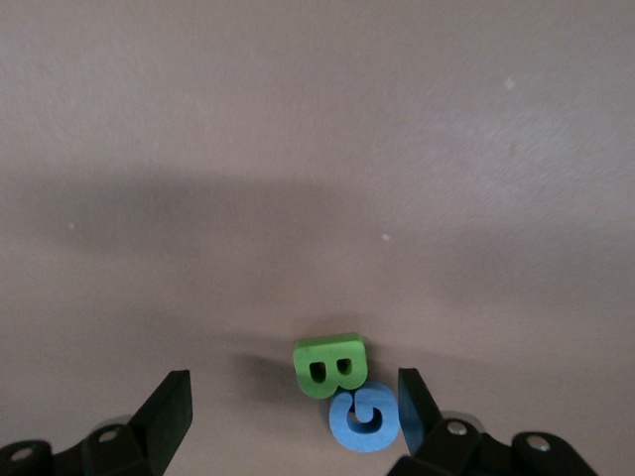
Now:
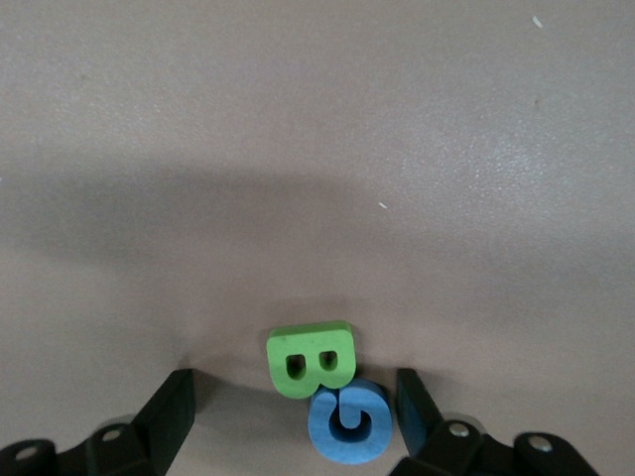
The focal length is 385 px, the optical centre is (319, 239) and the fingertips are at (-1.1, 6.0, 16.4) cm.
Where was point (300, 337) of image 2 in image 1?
[320, 348]
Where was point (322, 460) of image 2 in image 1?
[341, 447]
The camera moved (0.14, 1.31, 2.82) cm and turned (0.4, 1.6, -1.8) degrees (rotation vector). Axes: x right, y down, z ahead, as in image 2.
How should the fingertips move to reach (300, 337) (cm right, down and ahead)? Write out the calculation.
Same point in image 1: (320, 348)
Lens distortion: small
With the camera's turn undone = (320, 348) rotated by (-0.4, -1.6, 1.8) degrees = (306, 351)
Shift in y = 351 - 337 = 14 px
Pixels from centre = 351 - 239 = 112 px
Depth = (focal length * move down - pixels from centre * move ahead) / shift = (385 * 1.31 - 112 * 2.82) / 14 = (504.35 - 315.84) / 14 = 188.51 / 14 = 13.5 cm
Right of the camera = (x - centre x) * depth / focal length = (300 - 319) * 13.5 / 385 = -0.7 cm
Down from the camera = (y - centre y) * depth / focal length = (337 - 239) * 13.5 / 385 = 3.4 cm
From the fingertips = (right, down, depth) - fingertips = (-0.7, 3.4, 13.5) - (-1.1, 6.0, 16.4) = (0.4, -2.6, -2.9) cm
Would closing now pinch that exact spot? no
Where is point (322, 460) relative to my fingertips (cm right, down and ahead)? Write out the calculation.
Same point in image 1: (341, 447)
Lens distortion: small
With the camera's turn undone = (341, 447) rotated by (-0.4, -1.6, 1.8) degrees = (324, 451)
Shift in y = 451 - 460 = -9 px, too small to triangulate
Depth ≈ 15.3 cm
Right of the camera = (x - centre x) * depth / focal length = (322 - 319) * 15.3 / 385 = 0.1 cm
Down from the camera = (y - centre y) * depth / focal length = (460 - 239) * 15.3 / 385 = 8.8 cm
From the fingertips = (right, down, depth) - fingertips = (0.1, 8.8, 15.3) - (-1.1, 6.0, 16.4) = (1.2, 2.8, -1.1) cm
Would closing now pinch that exact spot? no
